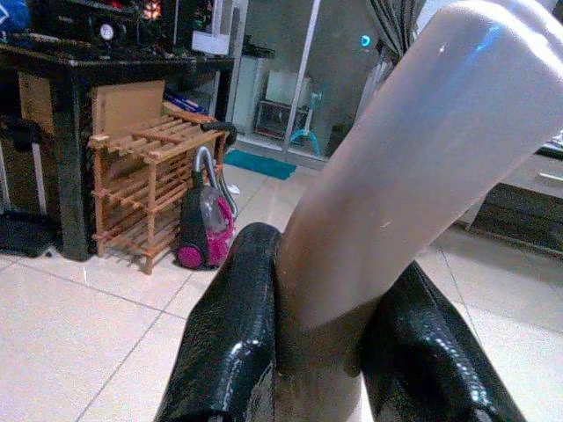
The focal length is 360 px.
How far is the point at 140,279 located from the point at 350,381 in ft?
3.973

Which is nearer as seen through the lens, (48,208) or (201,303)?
(201,303)

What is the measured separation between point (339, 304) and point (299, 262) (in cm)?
1.0

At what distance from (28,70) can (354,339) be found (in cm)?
117.3

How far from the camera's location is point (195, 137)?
4.094 ft

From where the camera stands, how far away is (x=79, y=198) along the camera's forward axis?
1086 millimetres

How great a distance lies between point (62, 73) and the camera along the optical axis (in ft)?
3.063

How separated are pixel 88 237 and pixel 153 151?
1.273 feet

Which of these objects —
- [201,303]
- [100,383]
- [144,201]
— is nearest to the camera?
[201,303]

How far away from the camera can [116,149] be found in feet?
3.446

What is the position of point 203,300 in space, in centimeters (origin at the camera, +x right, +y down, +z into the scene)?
(-1.4, 1.7, 6.3)

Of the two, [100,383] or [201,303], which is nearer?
[201,303]

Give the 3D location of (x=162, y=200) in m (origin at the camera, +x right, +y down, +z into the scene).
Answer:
(-0.385, -0.016, 1.163)

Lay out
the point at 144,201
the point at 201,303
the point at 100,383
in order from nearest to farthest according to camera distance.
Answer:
the point at 201,303 < the point at 100,383 < the point at 144,201

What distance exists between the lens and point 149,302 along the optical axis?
1085 millimetres

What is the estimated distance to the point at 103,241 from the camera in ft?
3.956

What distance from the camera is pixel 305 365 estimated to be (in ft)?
0.233

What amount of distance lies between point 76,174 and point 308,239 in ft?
3.839

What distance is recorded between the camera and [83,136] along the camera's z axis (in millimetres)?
1034

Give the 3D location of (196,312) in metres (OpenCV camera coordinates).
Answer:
(-0.014, 0.018, 0.061)

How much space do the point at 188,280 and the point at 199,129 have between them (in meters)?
0.568

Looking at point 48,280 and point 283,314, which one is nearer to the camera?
point 283,314

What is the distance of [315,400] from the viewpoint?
0.077 metres
